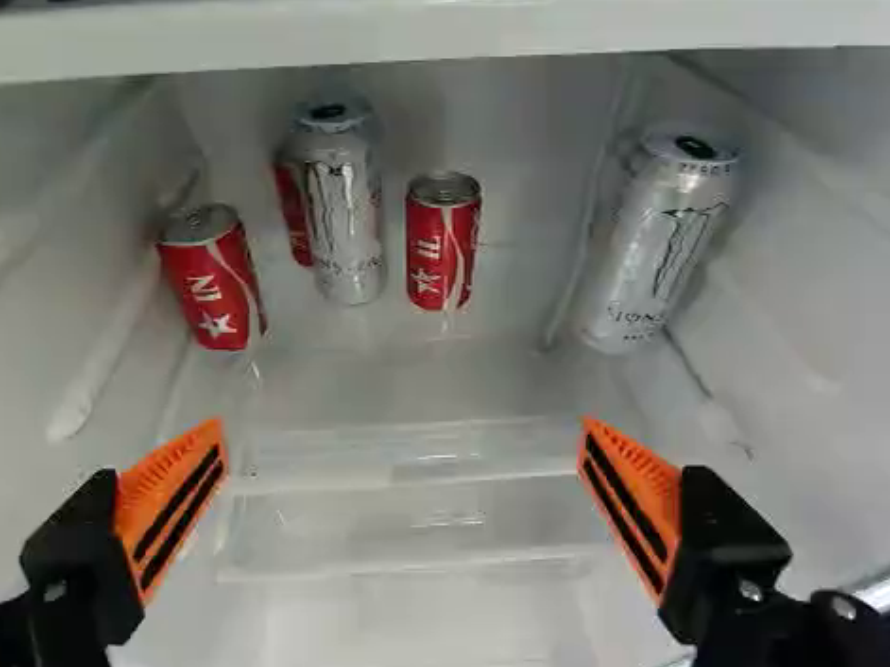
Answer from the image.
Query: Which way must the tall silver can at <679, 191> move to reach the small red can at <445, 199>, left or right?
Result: left
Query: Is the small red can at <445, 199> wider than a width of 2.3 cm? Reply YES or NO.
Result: YES
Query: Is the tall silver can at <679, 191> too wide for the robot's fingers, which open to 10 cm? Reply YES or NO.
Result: NO
